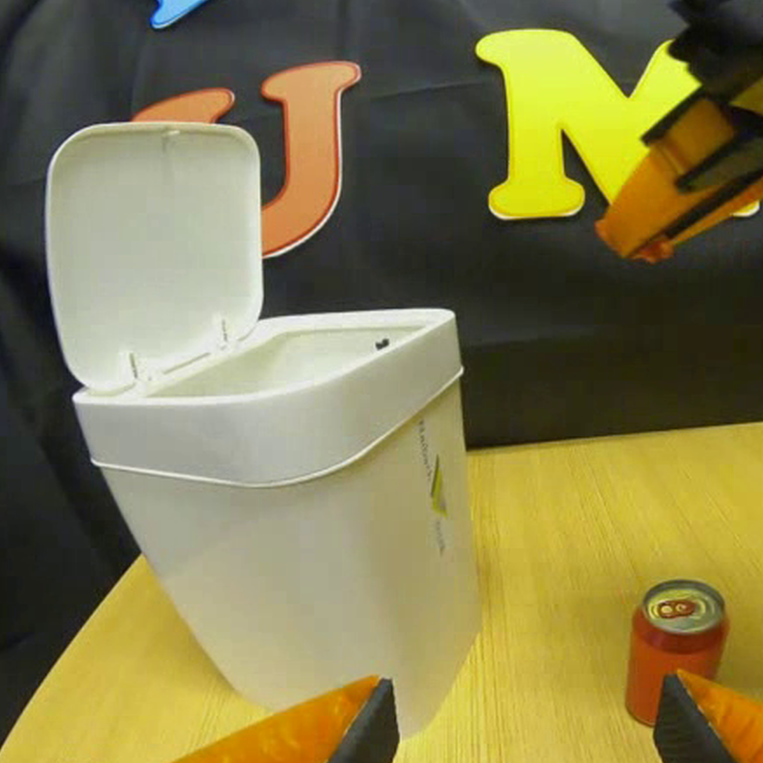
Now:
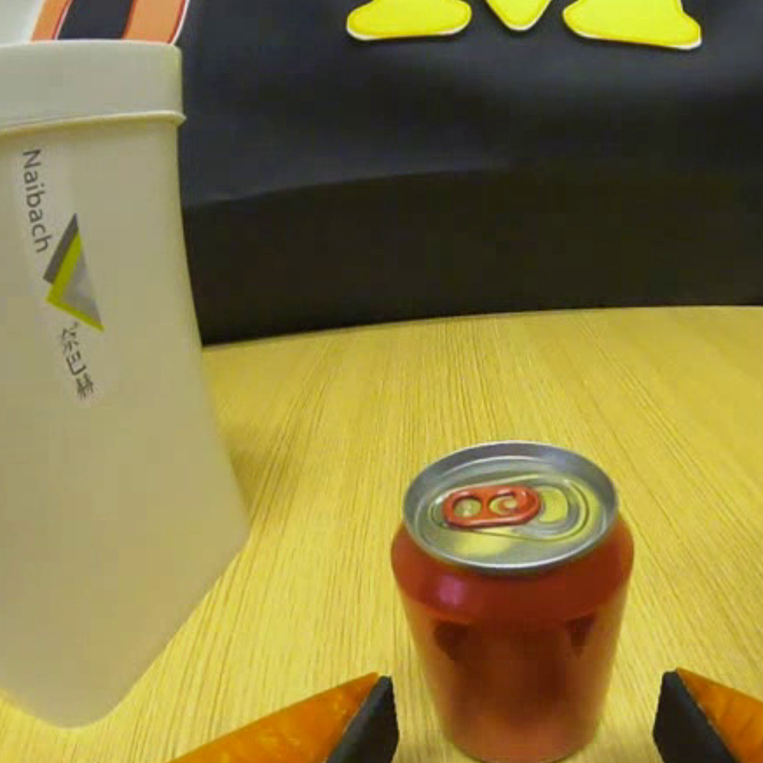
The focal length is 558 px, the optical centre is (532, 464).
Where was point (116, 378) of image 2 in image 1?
[452, 542]
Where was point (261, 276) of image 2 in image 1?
hidden
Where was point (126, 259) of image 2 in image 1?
[451, 470]
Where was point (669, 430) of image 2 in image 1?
[738, 537]
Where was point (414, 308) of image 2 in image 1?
[542, 431]
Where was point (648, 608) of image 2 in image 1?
[731, 650]
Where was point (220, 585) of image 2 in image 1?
[474, 647]
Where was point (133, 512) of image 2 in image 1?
[448, 610]
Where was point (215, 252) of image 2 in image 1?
hidden
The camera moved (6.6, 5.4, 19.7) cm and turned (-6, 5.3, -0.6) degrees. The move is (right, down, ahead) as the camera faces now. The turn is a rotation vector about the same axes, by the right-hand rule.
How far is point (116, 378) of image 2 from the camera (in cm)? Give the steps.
Match in image 1: (452, 542)
Lens distortion: too large to triangulate
Depth by eye ≈ 16.6 cm
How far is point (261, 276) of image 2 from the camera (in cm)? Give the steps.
Match in image 1: hidden, so can't triangulate
Depth by eye ≈ 47.9 cm
